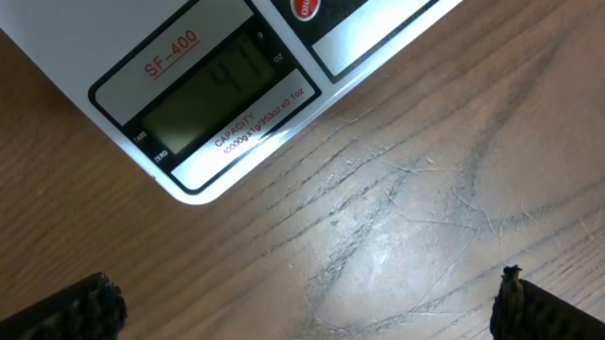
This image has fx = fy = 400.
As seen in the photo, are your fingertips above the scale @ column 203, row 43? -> no
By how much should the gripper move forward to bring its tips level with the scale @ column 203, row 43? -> roughly 7.6 centimeters
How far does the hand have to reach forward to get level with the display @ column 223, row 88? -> roughly 7.5 centimeters
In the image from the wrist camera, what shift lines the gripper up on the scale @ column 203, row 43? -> left 3.8 centimeters / up 4.8 centimeters
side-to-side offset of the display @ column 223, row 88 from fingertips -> left 3.2 centimeters
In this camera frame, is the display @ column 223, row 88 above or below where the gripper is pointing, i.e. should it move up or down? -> up
